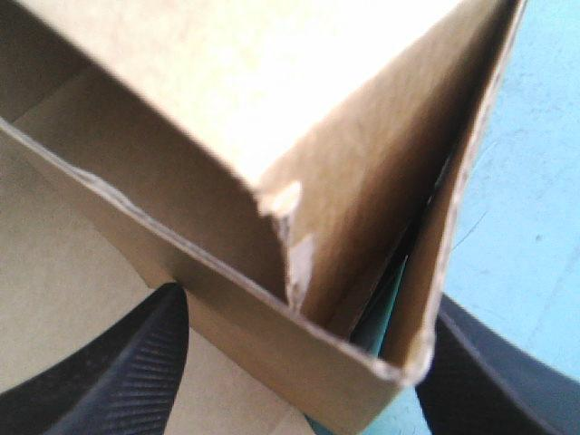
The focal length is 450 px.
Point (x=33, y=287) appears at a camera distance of 26.5 cm.
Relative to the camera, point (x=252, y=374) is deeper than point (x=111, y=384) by 14.9 cm.
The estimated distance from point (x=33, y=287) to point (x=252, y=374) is 14.2 cm.
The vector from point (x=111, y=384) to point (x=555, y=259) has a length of 26.2 cm.
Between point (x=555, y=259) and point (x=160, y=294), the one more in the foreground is point (x=160, y=294).
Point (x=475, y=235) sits 27.1 cm from the camera.
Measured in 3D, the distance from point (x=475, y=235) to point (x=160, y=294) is 21.6 cm.
